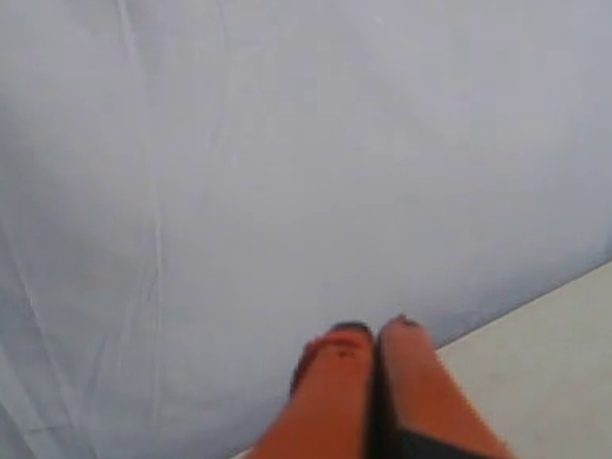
Camera-to-pixel column 98, row 270 range? Reply in plain English. Pixel column 98, row 270 sits 74.2 cm from the camera.
distance camera pixel column 19, row 389
Reply in plain English. In camera coordinates, pixel column 19, row 389 has a depth of 74.6 cm.
Pixel column 603, row 209 — depth? Reply in plain English. The photo places pixel column 603, row 209 at a depth of 103.8 cm.
